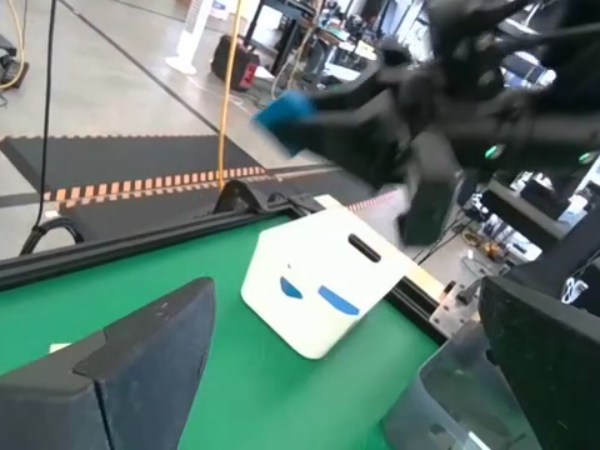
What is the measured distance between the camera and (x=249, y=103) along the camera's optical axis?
3.739 meters

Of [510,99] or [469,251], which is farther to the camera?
[469,251]

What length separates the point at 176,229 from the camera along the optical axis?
0.499 m

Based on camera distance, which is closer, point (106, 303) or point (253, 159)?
point (106, 303)

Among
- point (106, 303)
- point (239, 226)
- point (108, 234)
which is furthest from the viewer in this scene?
point (108, 234)

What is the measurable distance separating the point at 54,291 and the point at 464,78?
1.222ft

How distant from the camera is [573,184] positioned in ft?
0.885

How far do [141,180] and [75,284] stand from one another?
1.784 meters

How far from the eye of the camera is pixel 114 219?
1732 millimetres

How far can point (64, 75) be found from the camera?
2587mm

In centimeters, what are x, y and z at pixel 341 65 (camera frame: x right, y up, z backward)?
(43.1, 163.8, -415.9)

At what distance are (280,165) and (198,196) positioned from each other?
1.003 metres

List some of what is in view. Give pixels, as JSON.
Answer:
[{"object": "white tub", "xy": [320, 290]}]

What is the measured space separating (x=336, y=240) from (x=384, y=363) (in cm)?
17.9

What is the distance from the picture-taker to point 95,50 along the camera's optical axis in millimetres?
3139

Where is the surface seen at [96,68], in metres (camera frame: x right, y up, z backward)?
(-1.439, 1.112, -2.898)

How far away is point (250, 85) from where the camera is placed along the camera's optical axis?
3844 mm

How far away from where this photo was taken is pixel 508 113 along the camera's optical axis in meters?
0.237
